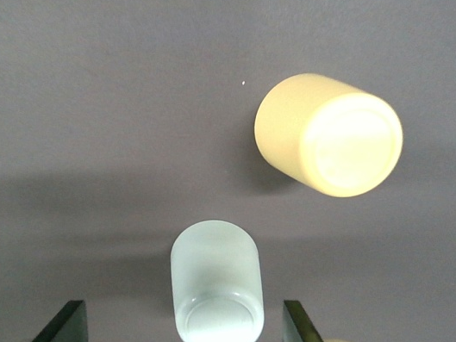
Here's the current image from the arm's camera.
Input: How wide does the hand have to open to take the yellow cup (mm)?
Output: 60 millimetres
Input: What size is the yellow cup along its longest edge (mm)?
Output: 97 millimetres
